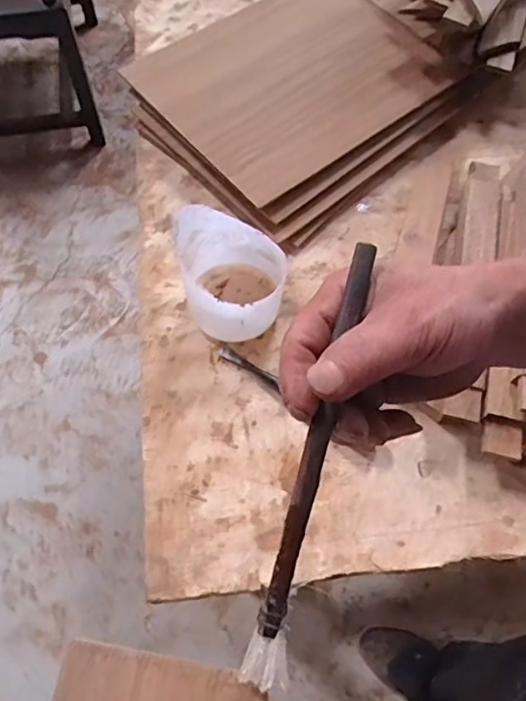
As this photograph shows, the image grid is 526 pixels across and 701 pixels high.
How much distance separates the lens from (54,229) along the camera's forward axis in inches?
59.04

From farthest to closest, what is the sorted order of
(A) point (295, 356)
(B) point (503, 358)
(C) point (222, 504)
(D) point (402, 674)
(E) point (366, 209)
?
(D) point (402, 674)
(E) point (366, 209)
(C) point (222, 504)
(B) point (503, 358)
(A) point (295, 356)

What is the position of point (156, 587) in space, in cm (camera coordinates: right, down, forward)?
(-8.8, 19.5, 48.0)

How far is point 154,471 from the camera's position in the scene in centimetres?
52.1

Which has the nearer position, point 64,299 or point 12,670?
point 12,670

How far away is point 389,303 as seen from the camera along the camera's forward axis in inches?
10.20

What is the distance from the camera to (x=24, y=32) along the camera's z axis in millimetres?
1292

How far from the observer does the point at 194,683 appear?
265 mm

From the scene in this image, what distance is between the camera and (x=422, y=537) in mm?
507

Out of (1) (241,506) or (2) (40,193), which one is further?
(2) (40,193)

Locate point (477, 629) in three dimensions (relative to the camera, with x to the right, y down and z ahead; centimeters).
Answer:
(41.8, 54.1, 112.8)

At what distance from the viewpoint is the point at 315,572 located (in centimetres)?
49.3

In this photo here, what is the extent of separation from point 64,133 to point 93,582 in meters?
1.161

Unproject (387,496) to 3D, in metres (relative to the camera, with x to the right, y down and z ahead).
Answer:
(0.114, 0.132, 0.524)

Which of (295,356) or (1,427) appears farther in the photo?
(1,427)

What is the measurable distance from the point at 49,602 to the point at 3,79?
4.904ft

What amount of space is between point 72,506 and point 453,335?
3.697 feet

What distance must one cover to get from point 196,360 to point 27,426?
85.4 centimetres

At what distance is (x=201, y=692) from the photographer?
264 millimetres

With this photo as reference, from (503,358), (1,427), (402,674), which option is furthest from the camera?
(1,427)

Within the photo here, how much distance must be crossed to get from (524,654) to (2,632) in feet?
3.135

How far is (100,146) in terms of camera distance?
1562 mm

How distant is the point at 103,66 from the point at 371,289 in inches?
68.83
